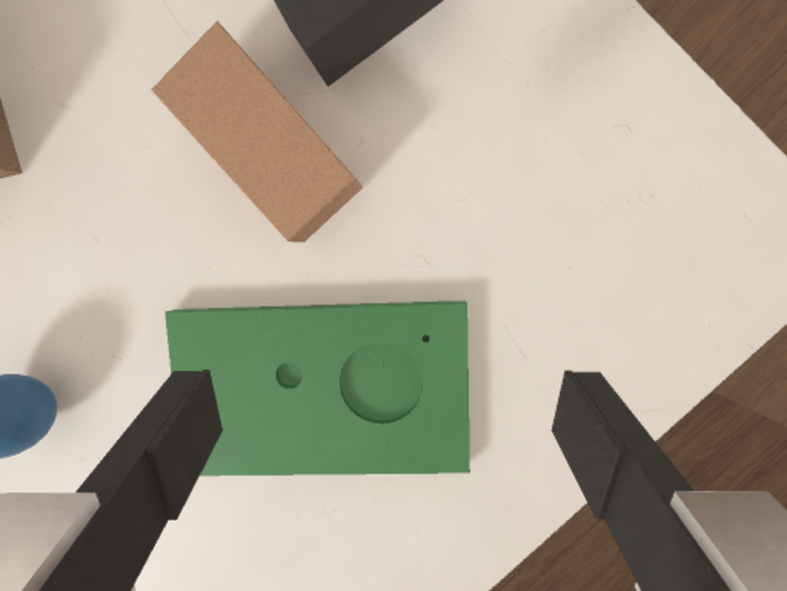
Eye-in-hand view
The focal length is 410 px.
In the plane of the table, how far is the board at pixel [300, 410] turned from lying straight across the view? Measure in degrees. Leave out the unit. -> 2
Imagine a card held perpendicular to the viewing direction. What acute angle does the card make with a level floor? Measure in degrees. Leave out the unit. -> 7
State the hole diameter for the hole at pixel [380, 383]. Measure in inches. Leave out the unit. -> 1.7
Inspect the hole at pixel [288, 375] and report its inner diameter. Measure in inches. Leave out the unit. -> 0.6
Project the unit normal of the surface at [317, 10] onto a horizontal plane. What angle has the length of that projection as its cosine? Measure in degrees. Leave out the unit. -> 90
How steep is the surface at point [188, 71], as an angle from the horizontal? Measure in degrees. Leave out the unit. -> 0
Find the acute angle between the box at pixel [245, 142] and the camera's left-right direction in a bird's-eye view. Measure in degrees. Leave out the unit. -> 48
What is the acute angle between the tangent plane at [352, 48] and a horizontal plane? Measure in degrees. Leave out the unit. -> 90
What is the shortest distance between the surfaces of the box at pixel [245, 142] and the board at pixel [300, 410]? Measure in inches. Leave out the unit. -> 1.3
